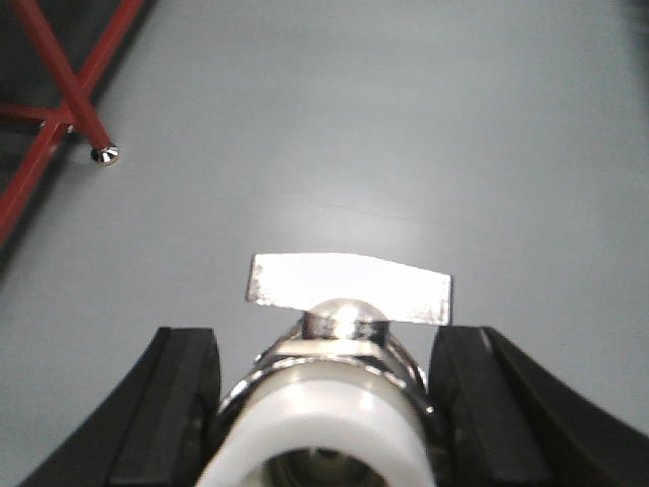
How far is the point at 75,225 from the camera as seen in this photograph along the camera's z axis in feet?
4.643

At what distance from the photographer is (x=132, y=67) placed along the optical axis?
5.641ft

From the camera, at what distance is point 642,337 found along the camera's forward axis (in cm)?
128.9

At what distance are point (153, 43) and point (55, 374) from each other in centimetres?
115.0

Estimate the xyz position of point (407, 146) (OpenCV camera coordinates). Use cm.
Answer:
(25.5, -24.7, 153.8)

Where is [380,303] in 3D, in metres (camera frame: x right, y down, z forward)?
(0.028, 0.039, 0.251)

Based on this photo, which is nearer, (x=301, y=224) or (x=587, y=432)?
(x=587, y=432)

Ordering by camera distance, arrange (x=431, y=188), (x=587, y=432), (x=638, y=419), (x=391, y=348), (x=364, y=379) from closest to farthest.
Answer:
1. (x=587, y=432)
2. (x=364, y=379)
3. (x=391, y=348)
4. (x=638, y=419)
5. (x=431, y=188)

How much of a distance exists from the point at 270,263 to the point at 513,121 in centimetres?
150.9

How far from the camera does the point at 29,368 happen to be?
1.217 meters

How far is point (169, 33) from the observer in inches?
70.44

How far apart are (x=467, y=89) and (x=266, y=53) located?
2.265ft

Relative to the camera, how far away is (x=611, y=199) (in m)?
1.475

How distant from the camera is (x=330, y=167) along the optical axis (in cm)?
148.6

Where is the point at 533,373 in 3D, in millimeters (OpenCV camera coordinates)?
(45, 32, 108)

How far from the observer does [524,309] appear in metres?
1.299

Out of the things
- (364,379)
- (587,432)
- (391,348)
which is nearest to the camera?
(587,432)

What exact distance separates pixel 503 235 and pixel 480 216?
0.083 metres

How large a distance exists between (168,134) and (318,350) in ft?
5.083

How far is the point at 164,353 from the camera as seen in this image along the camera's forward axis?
0.121 m

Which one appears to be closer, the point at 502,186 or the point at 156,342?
the point at 156,342

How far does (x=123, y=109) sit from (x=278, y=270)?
154.4 centimetres

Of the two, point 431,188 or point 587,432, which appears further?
point 431,188
